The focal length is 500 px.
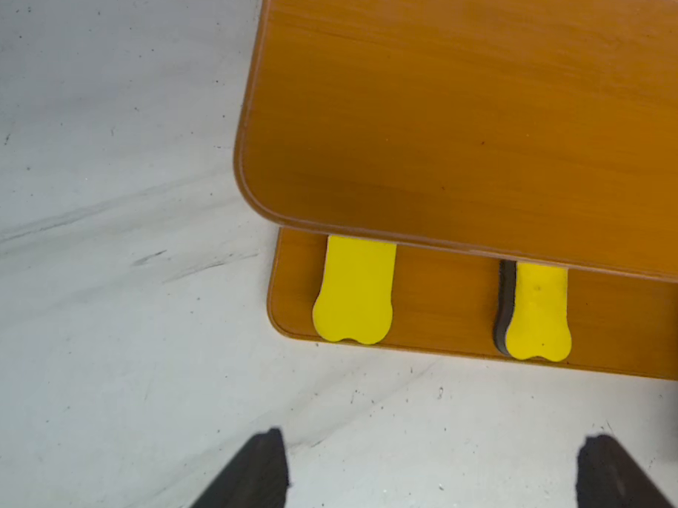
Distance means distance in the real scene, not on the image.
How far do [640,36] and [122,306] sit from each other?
0.268m

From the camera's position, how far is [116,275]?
0.288 meters

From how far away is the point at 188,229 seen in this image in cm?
29.0

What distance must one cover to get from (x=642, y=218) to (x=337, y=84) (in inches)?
4.14

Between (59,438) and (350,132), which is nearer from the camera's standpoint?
(350,132)

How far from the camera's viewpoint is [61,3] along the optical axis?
0.298 metres

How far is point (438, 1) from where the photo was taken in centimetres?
15.0

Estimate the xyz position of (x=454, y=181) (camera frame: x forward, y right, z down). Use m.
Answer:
(0.147, 0.035, -0.021)

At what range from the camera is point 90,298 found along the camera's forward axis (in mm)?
288

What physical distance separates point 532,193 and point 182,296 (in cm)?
20.0

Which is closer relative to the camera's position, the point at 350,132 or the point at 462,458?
the point at 350,132

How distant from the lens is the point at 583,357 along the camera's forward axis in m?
0.278

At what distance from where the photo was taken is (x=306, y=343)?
0.287 meters

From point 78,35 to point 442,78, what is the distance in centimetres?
23.6

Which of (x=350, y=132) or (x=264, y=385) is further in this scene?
(x=264, y=385)

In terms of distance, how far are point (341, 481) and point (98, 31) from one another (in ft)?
0.867

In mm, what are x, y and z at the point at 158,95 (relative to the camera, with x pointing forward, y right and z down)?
(295, -97, -85)

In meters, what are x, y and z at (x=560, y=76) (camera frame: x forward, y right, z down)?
(0.149, 0.073, -0.055)

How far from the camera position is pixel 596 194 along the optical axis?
0.483ft

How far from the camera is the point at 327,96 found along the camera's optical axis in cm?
14.8

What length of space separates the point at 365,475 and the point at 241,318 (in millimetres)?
101
